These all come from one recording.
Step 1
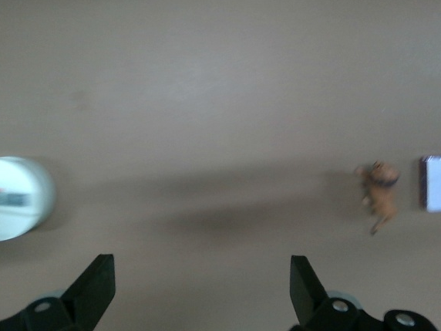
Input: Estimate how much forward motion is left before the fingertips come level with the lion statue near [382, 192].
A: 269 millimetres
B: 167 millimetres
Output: A
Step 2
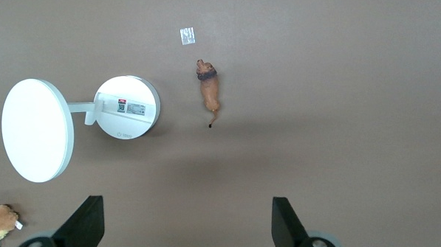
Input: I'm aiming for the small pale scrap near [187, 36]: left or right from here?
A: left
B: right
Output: A
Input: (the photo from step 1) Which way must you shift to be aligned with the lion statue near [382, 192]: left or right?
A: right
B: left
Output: A
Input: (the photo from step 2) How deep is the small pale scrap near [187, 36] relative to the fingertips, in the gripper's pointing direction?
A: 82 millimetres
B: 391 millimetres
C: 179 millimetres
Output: B
